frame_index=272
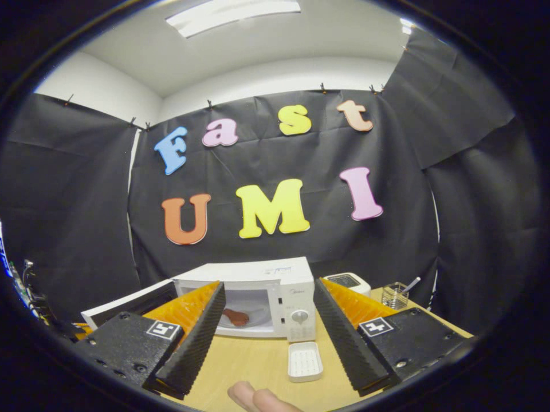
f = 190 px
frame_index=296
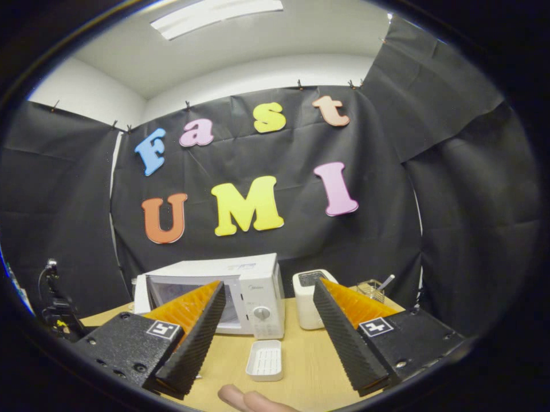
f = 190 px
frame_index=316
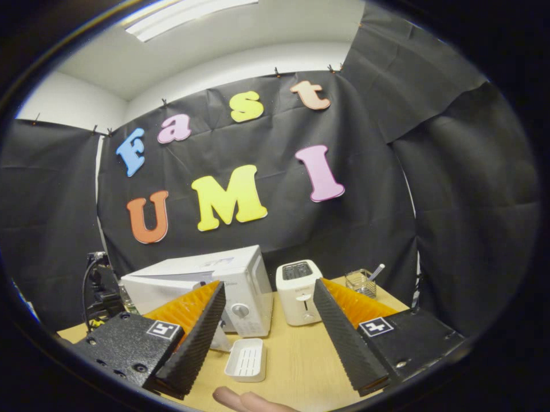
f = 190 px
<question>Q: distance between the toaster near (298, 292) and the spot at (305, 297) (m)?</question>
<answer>The real-world distance between the toaster near (298, 292) and the spot at (305, 297) is approximately 0.024 m.</answer>
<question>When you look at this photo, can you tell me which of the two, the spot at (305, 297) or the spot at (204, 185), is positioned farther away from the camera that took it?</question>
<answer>Of the pair the spot at (305, 297) and the spot at (204, 185), the one farther out is the spot at (204, 185).</answer>
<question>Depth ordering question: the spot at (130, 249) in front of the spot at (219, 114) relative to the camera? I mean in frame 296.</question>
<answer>Yes.</answer>
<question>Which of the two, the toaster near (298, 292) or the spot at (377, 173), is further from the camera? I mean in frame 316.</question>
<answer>Comparing the toaster near (298, 292) with the spot at (377, 173), the object at greater depth is the spot at (377, 173).</answer>
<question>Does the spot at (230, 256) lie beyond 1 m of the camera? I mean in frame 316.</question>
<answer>No.</answer>
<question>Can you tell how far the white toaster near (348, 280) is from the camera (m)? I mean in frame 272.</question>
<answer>The white toaster near (348, 280) appears at a camera distance of 0.538 m.</answer>
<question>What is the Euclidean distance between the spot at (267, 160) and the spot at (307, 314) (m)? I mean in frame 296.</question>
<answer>The segment joining the spot at (267, 160) and the spot at (307, 314) has a length of 0.844 m.</answer>
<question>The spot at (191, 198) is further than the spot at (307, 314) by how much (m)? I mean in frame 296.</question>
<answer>Along the optical axis, the spot at (191, 198) is offset behind the spot at (307, 314) by 0.503 m.</answer>
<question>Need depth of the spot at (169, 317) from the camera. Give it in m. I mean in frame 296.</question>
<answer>Looking through the camera, the spot at (169, 317) is about 0.074 m away.</answer>
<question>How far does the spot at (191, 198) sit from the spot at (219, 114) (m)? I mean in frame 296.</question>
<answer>The distance from the spot at (219, 114) to the spot at (191, 198) is 0.664 m.</answer>
